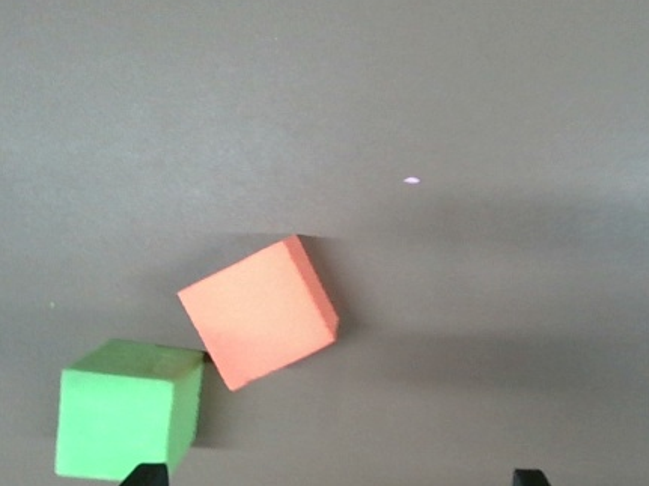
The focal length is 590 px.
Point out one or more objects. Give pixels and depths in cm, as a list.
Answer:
- green cube [130,411]: 31.6 cm
- orange cube [258,312]: 30.7 cm

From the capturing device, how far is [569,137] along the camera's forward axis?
342 mm

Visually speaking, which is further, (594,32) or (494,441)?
(494,441)

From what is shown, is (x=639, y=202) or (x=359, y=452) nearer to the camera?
(x=639, y=202)

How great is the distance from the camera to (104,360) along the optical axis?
1.108 feet

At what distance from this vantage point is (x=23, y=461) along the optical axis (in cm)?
38.8

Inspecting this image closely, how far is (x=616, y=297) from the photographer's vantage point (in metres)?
0.347

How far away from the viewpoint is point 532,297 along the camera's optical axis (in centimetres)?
35.2

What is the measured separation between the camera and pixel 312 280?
0.332 m

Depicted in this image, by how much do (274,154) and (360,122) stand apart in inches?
2.15

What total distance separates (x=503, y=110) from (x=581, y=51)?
0.187 feet

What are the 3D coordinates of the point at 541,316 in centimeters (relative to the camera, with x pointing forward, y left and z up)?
(35.2, -13.6, -4.6)

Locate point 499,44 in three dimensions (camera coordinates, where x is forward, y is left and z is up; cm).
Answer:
(34.2, -10.3, 11.7)

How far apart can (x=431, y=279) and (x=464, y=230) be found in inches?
1.41

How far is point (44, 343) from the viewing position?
380 mm

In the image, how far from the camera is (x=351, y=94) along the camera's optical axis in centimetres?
35.1

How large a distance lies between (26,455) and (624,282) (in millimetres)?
398
